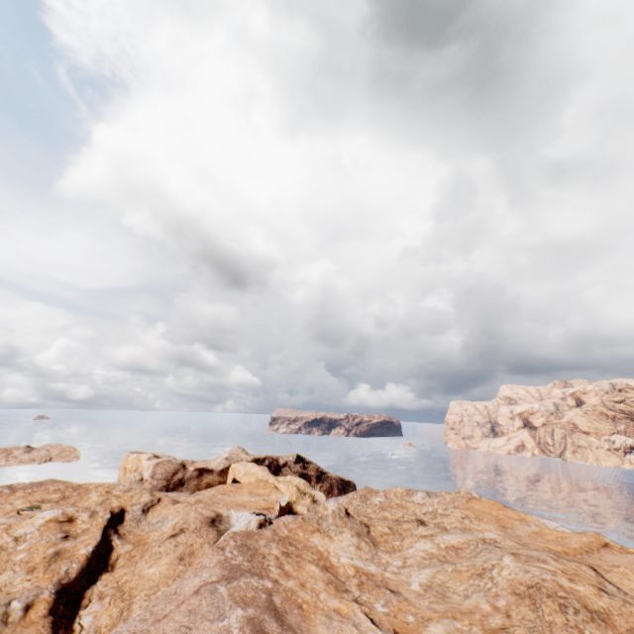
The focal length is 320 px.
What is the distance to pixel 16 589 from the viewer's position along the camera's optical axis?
2044cm

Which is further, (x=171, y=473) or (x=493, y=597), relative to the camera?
(x=171, y=473)

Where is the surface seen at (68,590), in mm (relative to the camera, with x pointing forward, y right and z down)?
(21141, -16549, 18267)

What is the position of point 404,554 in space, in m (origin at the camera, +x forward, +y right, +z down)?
(26.70, 7.39, 19.99)

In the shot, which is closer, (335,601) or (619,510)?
(335,601)

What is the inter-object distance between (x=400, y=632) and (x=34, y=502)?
5083 centimetres

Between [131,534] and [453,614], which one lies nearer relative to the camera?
[453,614]

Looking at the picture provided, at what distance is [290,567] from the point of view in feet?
73.0

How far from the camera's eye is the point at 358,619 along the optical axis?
706 inches

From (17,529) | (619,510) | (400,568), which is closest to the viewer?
(400,568)

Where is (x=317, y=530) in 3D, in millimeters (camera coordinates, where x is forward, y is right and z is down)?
(29406, 46, 19803)

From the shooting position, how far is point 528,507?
7644 centimetres

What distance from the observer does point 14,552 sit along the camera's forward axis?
24422 millimetres

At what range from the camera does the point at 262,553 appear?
23.2 metres

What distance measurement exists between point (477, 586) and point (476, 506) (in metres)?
17.1

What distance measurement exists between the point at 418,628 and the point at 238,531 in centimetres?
1453

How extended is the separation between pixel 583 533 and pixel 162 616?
37035mm

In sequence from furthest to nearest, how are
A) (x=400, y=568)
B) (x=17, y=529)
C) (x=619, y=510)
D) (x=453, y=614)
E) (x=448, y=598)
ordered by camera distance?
(x=619, y=510), (x=17, y=529), (x=400, y=568), (x=448, y=598), (x=453, y=614)

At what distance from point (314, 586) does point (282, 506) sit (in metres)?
23.7

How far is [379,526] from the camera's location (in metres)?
32.3

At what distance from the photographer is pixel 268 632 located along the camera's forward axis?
50.0 feet

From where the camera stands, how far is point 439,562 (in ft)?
80.2

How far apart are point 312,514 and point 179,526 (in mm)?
12299
